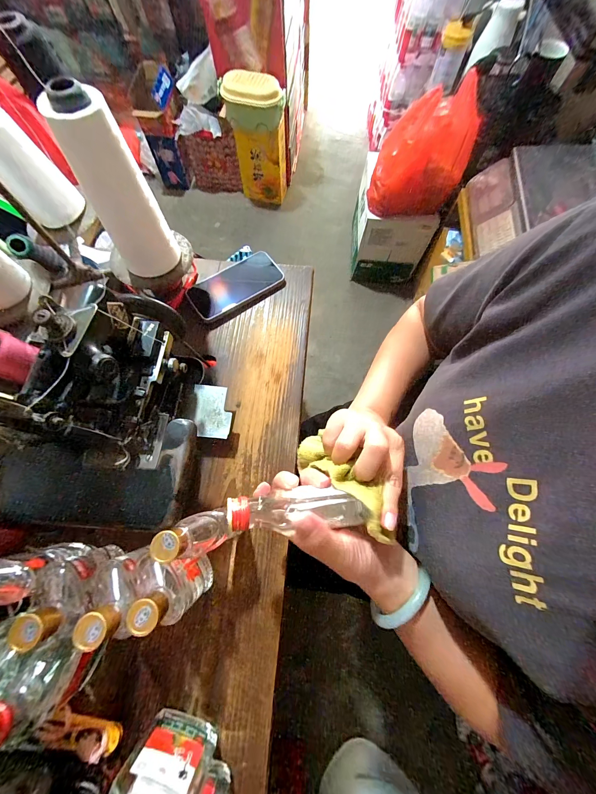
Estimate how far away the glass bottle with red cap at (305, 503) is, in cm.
25.1
